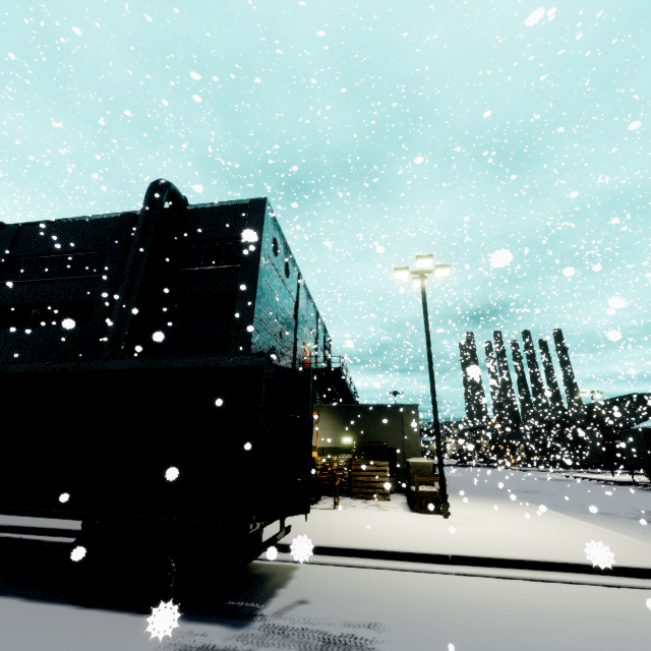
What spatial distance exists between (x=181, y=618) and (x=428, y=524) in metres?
7.90

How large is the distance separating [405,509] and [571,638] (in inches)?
396

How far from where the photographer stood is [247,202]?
712 inches

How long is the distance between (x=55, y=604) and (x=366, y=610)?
4894 mm

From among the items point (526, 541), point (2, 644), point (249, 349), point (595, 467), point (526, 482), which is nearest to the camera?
point (2, 644)

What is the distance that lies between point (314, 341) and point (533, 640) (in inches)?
1079

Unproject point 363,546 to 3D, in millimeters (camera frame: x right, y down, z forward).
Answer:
(879, 5098, 7500)

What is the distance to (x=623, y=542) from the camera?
27.9 ft

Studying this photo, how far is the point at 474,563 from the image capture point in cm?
707

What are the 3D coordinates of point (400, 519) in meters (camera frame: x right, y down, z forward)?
(2.51, 6.51, 10.94)

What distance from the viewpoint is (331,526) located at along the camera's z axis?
31.6 feet

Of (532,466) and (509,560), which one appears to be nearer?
(509,560)

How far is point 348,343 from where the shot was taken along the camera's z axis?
6430mm

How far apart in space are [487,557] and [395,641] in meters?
3.89

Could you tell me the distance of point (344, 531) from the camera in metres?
9.05

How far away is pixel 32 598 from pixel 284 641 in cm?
437

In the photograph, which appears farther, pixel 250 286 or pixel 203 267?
pixel 203 267

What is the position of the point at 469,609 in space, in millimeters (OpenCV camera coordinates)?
(2313, 4568, 5230)

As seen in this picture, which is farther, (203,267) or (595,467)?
(595,467)

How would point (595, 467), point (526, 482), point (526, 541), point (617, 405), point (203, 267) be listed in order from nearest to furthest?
point (526, 541), point (203, 267), point (526, 482), point (595, 467), point (617, 405)

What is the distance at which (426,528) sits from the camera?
9656mm

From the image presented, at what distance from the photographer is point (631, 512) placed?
1512cm

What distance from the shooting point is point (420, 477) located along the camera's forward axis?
486 inches
